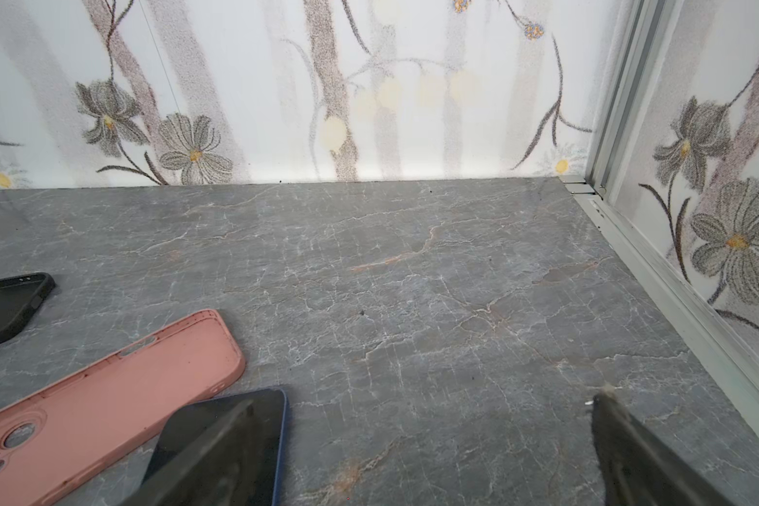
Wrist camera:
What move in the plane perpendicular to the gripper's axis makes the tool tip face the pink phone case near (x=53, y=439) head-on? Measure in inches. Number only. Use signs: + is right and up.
(-8.8, -4.2)
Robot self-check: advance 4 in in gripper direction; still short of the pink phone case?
Nope
